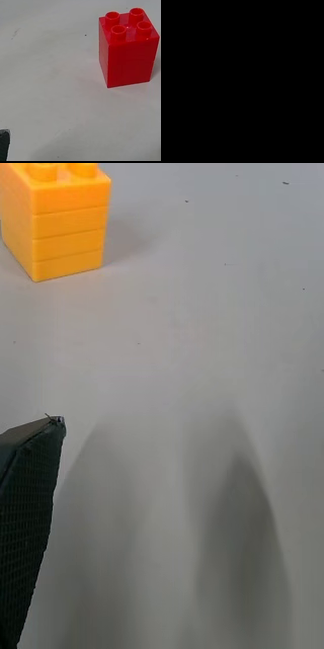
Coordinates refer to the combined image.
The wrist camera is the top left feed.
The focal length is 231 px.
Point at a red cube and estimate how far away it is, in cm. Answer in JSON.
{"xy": [128, 47], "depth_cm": 13.6}
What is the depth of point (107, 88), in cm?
15.9
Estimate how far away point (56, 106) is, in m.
0.153
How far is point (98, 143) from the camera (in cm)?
13.3
